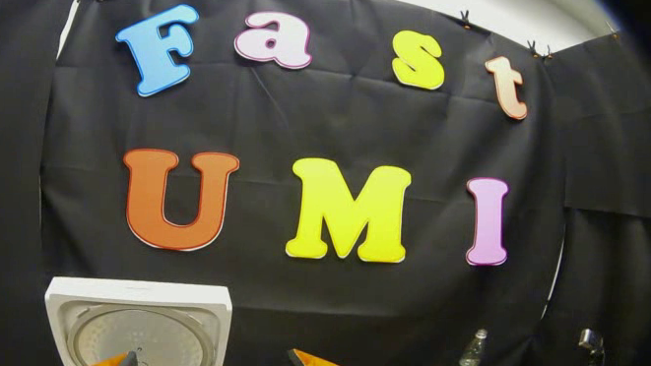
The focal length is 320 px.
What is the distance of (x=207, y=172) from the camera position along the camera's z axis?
2.441 feet

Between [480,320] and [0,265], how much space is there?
1.380 metres

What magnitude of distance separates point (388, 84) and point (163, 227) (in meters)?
0.755

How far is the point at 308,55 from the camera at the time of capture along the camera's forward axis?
823 millimetres

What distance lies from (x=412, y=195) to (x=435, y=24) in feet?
2.154

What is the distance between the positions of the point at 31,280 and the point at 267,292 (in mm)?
660

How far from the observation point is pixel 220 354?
326 millimetres

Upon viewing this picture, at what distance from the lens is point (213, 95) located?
76.5 centimetres

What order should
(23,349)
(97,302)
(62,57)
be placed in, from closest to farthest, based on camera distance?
1. (97,302)
2. (23,349)
3. (62,57)

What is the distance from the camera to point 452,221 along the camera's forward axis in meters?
0.850

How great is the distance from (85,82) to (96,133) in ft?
0.644

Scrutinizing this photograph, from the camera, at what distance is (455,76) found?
0.880 meters

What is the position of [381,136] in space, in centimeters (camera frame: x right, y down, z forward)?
(15.7, -14.4, 84.3)

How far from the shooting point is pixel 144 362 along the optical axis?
0.292 meters

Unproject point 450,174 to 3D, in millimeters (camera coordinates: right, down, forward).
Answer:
(366, -37, 860)

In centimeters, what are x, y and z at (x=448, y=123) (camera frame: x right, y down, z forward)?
(37.2, -20.1, 86.5)

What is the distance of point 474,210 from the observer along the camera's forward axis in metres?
0.857

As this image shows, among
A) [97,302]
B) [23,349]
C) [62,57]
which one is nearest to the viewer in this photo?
[97,302]

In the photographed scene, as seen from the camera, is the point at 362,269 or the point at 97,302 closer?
the point at 97,302

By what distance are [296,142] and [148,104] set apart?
0.413m

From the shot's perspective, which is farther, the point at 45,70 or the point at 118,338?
the point at 45,70

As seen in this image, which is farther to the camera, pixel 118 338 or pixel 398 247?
pixel 398 247

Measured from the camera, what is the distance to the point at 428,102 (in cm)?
85.9
